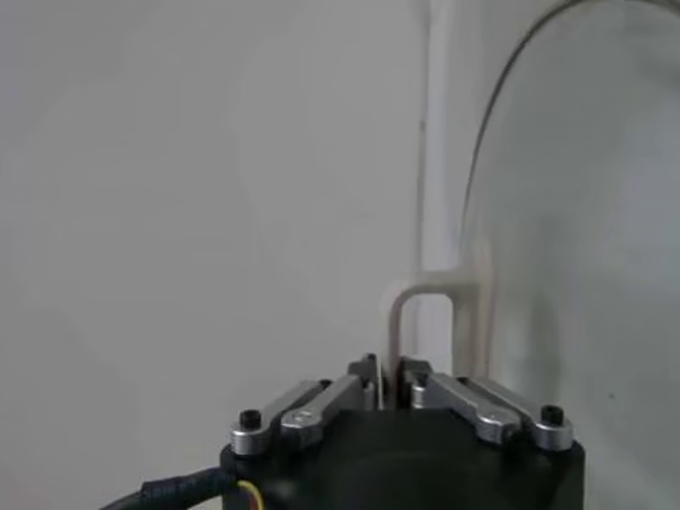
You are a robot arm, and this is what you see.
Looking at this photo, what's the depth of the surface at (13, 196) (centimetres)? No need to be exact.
54 centimetres
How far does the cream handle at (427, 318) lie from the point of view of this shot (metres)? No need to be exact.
0.51 metres
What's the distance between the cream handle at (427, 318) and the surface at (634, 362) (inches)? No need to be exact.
14 inches
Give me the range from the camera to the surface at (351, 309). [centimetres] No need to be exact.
56 centimetres
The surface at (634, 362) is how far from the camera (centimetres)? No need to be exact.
15 centimetres
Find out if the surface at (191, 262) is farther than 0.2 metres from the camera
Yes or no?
Yes
